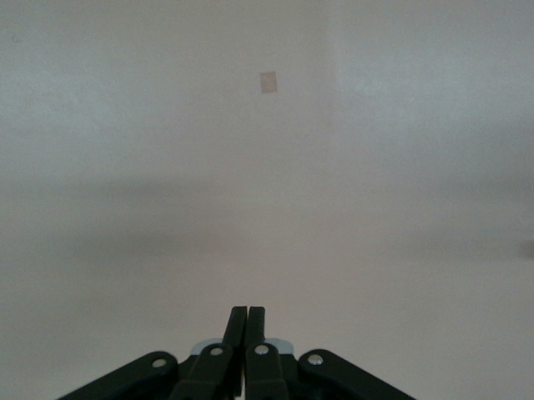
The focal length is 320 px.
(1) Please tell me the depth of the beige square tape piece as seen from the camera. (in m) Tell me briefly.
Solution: Roughly 0.48 metres.
